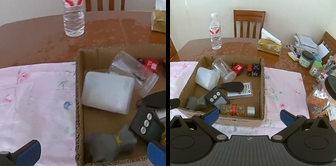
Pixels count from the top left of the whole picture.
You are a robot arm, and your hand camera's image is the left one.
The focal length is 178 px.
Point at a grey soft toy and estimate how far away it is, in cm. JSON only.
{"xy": [108, 143], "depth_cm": 25.6}
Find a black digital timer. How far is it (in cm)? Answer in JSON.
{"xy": [146, 124], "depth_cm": 27.6}
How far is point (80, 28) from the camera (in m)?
0.500
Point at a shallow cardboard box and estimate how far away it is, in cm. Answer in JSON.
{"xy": [79, 107], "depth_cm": 27.5}
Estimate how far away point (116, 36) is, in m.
0.513
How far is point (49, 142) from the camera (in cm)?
31.4
